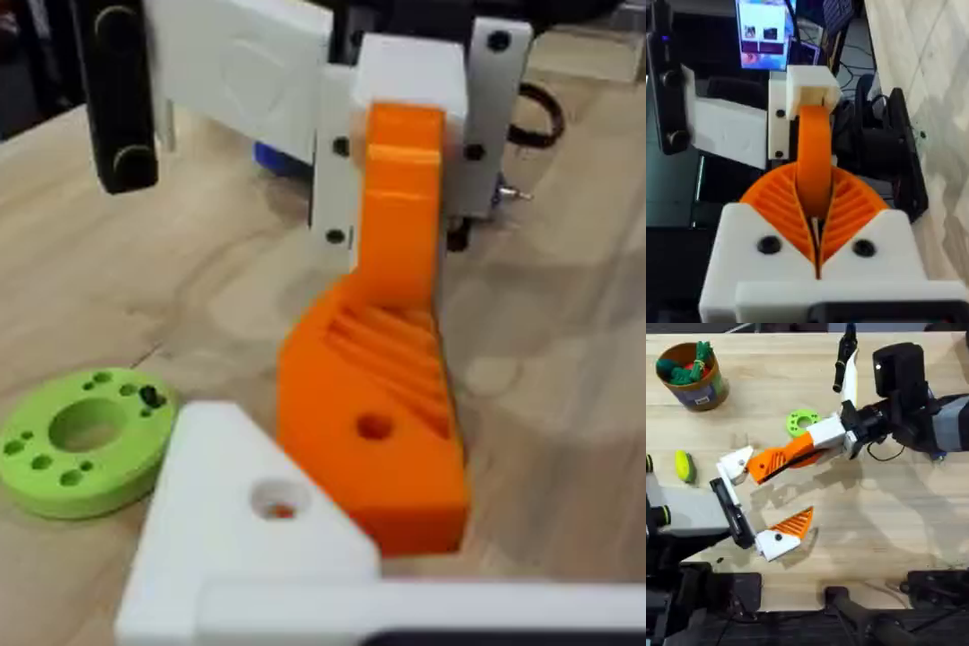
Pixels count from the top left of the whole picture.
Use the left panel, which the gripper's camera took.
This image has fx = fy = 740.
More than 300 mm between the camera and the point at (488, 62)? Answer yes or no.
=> No
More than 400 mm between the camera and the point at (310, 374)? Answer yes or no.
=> No
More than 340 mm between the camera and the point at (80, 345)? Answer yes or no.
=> Yes
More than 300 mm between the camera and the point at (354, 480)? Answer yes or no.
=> No
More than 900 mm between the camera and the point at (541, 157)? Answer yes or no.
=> No
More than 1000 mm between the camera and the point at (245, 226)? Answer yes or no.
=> No
